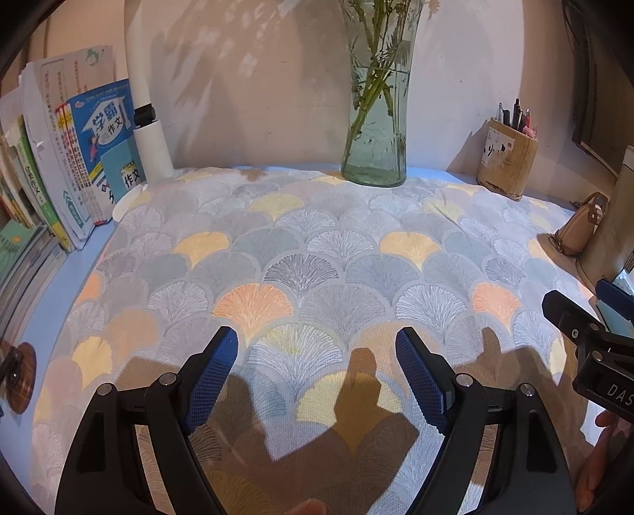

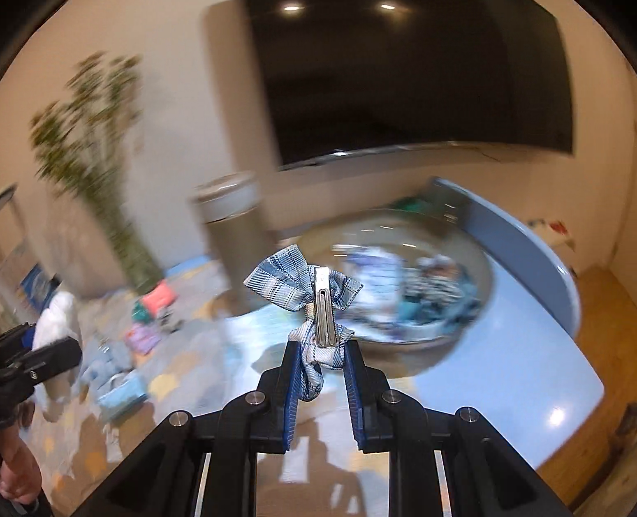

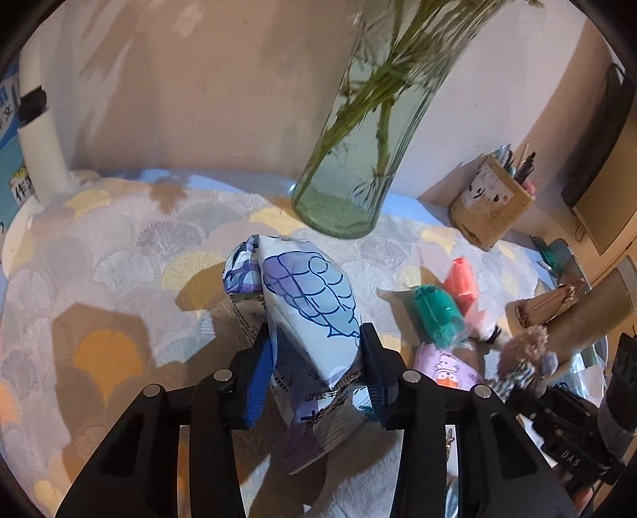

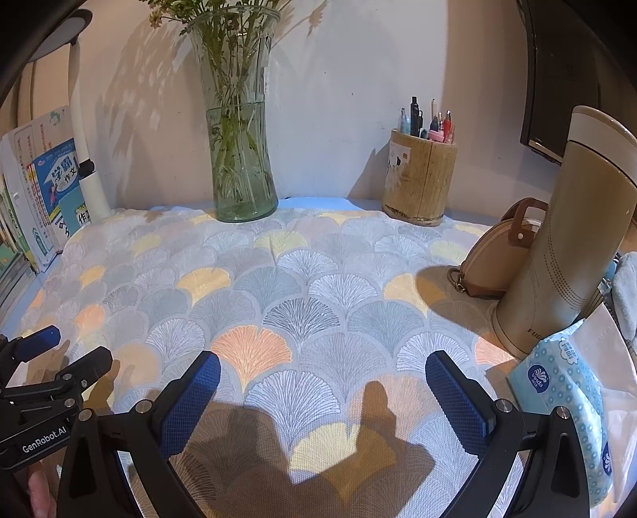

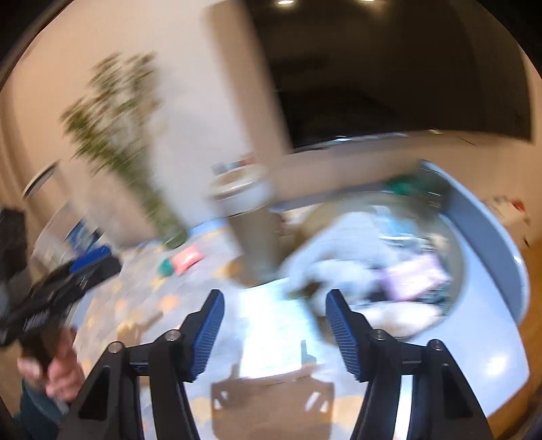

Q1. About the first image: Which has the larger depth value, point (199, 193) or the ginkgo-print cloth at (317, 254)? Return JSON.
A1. {"value": "point (199, 193)"}

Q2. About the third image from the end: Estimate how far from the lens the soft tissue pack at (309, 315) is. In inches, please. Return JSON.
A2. {"value_in": 4.1}

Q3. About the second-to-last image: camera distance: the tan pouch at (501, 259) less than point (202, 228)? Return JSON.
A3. {"value": true}

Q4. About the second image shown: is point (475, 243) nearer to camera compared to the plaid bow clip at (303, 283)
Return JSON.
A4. {"value": false}

